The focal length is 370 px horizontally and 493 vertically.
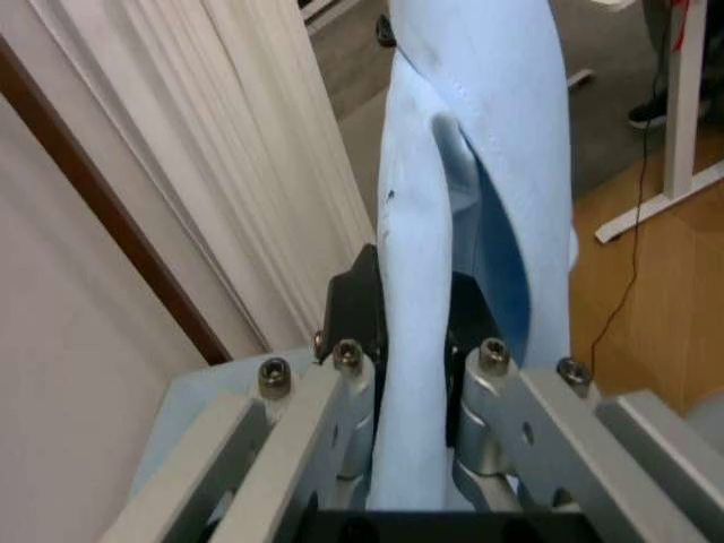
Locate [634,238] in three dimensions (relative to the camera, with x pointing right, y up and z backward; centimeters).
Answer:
(108.2, 10.7, -141.8)

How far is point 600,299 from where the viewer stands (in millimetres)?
1328

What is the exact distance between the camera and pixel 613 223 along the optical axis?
1484mm

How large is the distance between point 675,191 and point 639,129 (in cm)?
42.0

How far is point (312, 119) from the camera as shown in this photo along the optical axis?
1.092 m

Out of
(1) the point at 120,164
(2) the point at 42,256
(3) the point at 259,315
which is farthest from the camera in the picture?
(3) the point at 259,315

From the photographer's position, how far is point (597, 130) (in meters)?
1.828

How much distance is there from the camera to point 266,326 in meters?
1.260

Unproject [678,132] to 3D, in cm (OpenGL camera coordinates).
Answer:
(118.1, 39.1, -133.4)

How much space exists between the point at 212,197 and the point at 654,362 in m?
1.428

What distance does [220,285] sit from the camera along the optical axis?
1.134 m

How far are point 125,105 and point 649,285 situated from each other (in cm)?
170.0

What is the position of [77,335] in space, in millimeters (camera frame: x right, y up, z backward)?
(-481, -78, -624)

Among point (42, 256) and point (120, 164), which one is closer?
point (42, 256)

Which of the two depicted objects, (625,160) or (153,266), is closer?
(153,266)

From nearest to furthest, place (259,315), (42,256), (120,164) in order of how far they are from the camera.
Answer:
1. (42,256)
2. (120,164)
3. (259,315)

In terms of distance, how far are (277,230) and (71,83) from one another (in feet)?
1.922

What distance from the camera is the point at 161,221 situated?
0.966 meters

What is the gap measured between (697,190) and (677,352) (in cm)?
61.6

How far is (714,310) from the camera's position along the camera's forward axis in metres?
1.154

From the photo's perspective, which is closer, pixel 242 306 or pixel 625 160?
pixel 242 306

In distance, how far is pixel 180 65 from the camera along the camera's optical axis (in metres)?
0.937

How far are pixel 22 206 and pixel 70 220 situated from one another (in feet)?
0.282
